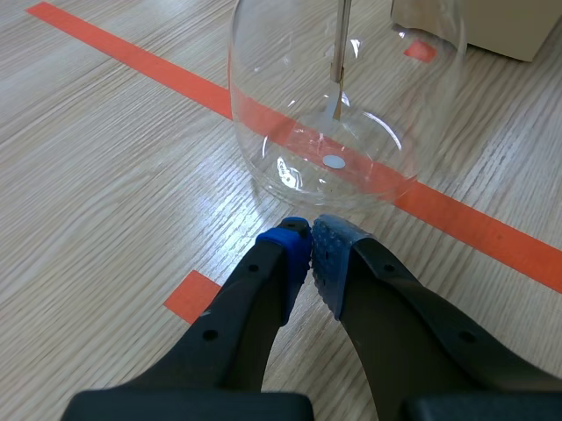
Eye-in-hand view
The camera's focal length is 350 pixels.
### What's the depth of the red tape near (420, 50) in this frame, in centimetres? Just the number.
23.1

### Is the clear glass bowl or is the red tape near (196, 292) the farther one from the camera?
clear glass bowl

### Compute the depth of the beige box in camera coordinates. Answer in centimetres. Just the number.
20.5

